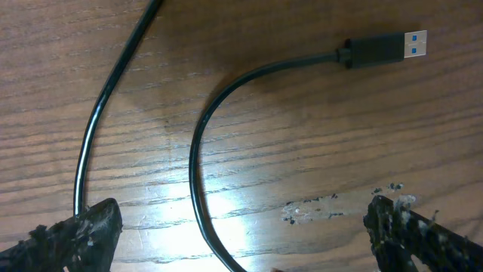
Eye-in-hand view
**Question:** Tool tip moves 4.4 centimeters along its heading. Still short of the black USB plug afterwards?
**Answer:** Yes.

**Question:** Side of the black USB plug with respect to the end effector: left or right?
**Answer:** right

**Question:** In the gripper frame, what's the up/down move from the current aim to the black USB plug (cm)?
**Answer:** 5.9 up

